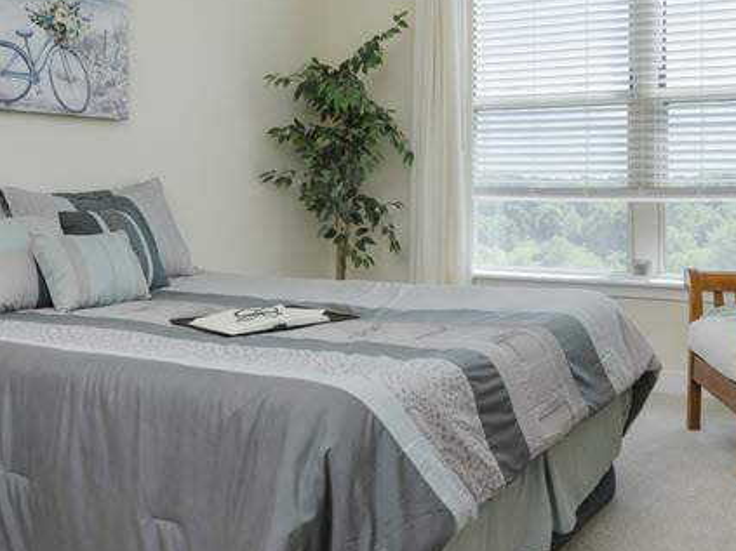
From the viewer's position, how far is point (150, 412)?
5.41 ft

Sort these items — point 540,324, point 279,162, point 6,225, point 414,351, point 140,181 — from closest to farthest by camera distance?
point 414,351 < point 540,324 < point 6,225 < point 140,181 < point 279,162

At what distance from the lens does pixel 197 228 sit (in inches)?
165

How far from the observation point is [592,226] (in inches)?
171

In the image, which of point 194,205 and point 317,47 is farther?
point 317,47

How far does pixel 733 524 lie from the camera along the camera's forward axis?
2461 mm

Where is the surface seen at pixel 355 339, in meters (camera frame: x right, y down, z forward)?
(-0.03, 0.16, 2.08)

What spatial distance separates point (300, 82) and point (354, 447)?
11.9 feet

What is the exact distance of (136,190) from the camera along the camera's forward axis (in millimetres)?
3587

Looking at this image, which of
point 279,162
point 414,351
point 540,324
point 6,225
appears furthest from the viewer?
point 279,162

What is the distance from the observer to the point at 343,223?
482 cm

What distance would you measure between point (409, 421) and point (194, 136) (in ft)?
9.43

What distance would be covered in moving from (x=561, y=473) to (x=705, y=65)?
256 centimetres

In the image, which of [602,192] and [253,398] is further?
[602,192]

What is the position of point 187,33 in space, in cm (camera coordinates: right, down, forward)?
(-84, -113, 406)

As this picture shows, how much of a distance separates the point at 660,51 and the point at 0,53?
2.90 meters

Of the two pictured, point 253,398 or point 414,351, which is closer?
point 253,398

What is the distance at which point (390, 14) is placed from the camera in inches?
188

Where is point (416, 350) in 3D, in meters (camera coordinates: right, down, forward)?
(0.11, 0.17, 1.91)

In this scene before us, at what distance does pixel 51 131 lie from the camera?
3.46 metres

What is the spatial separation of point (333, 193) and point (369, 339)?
7.86 ft

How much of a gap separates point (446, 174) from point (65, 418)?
10.00ft

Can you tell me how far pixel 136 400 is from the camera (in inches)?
66.0
